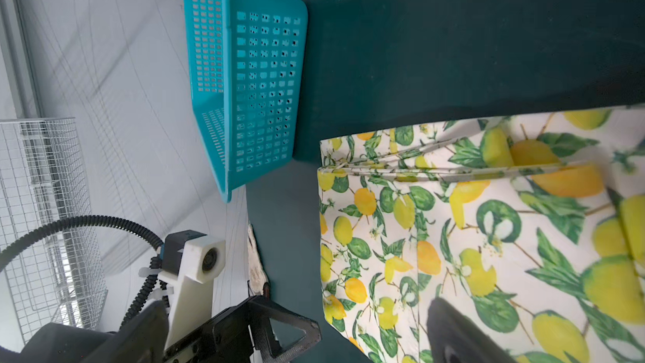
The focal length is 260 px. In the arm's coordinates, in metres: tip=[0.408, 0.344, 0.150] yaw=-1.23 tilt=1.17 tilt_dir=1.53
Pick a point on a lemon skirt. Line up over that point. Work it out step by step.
Lemon skirt: at (478, 242)
Spot straight below the gripper: (477, 254)
Error right in the picture ~ 0.001 m
Error up in the picture ~ 0.006 m
Picture right, in the arm's axes = (cos(yaw), sin(yaw)) = (cos(-1.23), sin(-1.23)) = (0.334, -0.942)
Picture up, in the arm's axes = (-sin(yaw), cos(yaw)) = (0.942, 0.334)
Move = error right * picture right + error up * picture up = 0.001 * (0.334, -0.942) + 0.006 * (0.942, 0.334) = (0.006, 0.001) m
New position = tip + move = (0.408, 0.344) + (0.006, 0.001) = (0.414, 0.345) m
Distance to move = sqrt(0.006**2 + 0.001**2) = 0.006 m
Lined up to begin with (within 0.02 m)? 0.006 < 0.02, so yes
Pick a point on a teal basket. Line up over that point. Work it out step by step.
Teal basket: at (256, 81)
Spot straight below the gripper: (477, 254)
Error right in the picture ~ -0.204 m
Error up in the picture ~ 0.114 m
Picture right, in the arm's axes = (cos(yaw), sin(yaw)) = (cos(-1.23), sin(-1.23)) = (0.334, -0.942)
Picture up, in the arm's axes = (-sin(yaw), cos(yaw)) = (0.942, 0.334)
Move = error right * picture right + error up * picture up = -0.204 * (0.334, -0.942) + 0.114 * (0.942, 0.334) = (0.039, 0.230) m
New position = tip + move = (0.408, 0.344) + (0.039, 0.230) = (0.447, 0.574) m
Distance to move = sqrt(0.039**2 + 0.230**2) = 0.233 m
Lined up to begin with (within 0.02 m)? 0.233 >= 0.02, so no
